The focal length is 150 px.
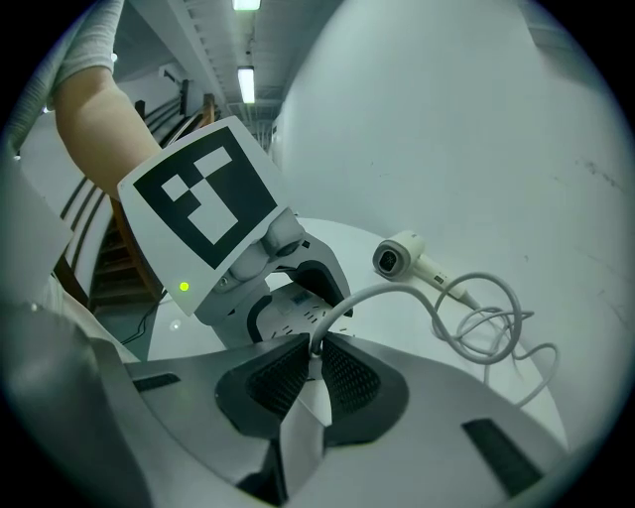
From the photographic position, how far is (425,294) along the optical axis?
0.774 ft

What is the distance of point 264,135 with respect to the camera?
317.6cm

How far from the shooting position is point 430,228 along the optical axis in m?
0.314

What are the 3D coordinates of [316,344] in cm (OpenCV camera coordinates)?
(-0.1, 5.4, 8.1)

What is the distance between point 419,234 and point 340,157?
0.537 m

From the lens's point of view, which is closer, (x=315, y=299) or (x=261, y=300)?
(x=261, y=300)

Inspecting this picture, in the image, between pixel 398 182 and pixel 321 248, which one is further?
pixel 398 182

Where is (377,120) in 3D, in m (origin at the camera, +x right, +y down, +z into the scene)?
(0.199, -0.452, 0.384)

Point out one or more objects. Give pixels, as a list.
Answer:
- cable (398, 287)

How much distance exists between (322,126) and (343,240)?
2.719 ft

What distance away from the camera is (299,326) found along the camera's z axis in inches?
5.89

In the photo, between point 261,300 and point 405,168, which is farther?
point 405,168

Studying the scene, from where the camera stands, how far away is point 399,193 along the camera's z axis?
0.386m

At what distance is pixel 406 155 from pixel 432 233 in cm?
22.5

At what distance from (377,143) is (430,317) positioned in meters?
0.524

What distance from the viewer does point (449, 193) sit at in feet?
0.819

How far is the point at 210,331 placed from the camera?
0.164 meters

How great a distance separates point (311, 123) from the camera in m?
0.909
